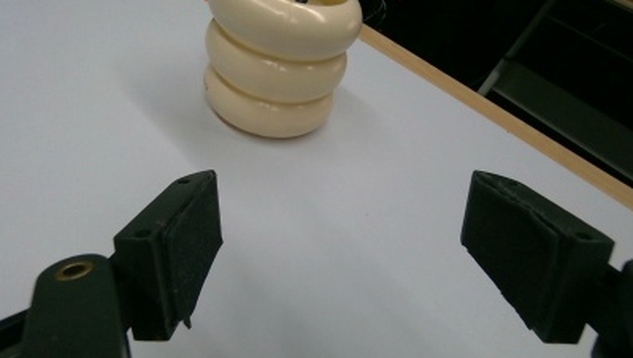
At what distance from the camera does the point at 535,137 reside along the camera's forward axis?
16.66 inches

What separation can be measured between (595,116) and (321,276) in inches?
64.82

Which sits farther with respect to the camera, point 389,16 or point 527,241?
point 389,16

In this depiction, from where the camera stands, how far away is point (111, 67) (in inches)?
10.87

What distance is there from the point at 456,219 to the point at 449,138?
0.332 ft

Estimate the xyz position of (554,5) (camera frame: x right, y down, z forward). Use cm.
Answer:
(90.5, -66.1, 131.4)

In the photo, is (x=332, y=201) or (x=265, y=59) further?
(x=332, y=201)

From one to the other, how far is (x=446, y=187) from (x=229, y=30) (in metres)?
0.197

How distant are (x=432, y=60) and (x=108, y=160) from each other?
1.719 meters

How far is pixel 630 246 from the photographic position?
0.950ft

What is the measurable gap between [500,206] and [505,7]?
1975 millimetres

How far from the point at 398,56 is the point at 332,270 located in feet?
1.217

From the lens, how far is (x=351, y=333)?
0.179 m

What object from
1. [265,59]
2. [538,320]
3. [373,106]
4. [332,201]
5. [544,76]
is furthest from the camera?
[544,76]

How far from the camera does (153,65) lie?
290mm

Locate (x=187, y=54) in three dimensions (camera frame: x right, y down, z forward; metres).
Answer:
(-0.118, -0.115, 0.314)

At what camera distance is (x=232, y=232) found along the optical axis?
0.200 m

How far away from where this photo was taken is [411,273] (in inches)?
8.40

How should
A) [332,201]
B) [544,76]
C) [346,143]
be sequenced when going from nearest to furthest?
1. [332,201]
2. [346,143]
3. [544,76]

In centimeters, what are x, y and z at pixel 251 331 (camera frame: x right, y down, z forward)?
(-3.2, 7.4, 16.6)

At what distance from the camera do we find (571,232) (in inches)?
2.69

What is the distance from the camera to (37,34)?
0.913 ft
